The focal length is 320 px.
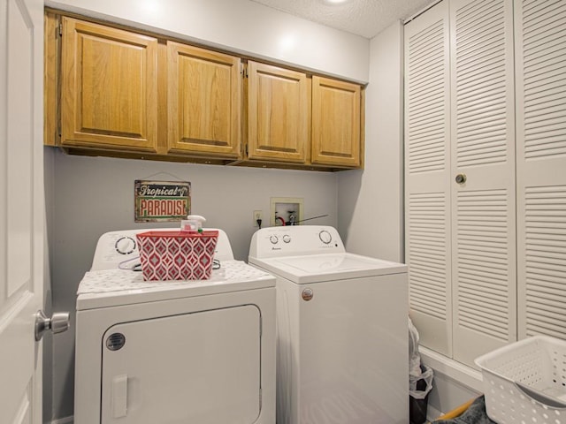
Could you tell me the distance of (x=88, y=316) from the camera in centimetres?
106

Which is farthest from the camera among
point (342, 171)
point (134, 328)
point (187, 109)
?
point (342, 171)

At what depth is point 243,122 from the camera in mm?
1920

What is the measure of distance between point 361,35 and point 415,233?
1471mm

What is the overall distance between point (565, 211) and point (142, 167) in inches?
85.9

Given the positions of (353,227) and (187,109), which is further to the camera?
(353,227)

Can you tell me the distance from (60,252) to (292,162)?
1.44 m

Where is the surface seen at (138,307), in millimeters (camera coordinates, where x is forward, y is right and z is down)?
(1129, -515, 342)

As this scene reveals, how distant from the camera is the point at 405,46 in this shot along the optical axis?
2.11m

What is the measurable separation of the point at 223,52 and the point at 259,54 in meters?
0.22

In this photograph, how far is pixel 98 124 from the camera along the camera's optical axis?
155 centimetres

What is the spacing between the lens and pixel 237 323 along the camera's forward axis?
1289 millimetres

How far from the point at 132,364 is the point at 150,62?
56.5 inches

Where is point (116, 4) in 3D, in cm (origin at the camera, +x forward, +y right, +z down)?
(156, -82, -102)

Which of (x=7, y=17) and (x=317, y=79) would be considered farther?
(x=317, y=79)

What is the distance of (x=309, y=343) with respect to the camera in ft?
4.87

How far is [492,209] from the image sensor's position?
1619 millimetres

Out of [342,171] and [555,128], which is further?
[342,171]

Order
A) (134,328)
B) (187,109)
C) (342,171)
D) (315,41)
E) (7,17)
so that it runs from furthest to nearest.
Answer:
1. (342,171)
2. (315,41)
3. (187,109)
4. (134,328)
5. (7,17)

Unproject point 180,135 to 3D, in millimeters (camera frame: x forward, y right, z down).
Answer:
(1736, -559, -419)

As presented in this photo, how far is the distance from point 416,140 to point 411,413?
1651 millimetres

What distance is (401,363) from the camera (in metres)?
1.73

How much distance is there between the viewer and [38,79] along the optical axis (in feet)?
2.56
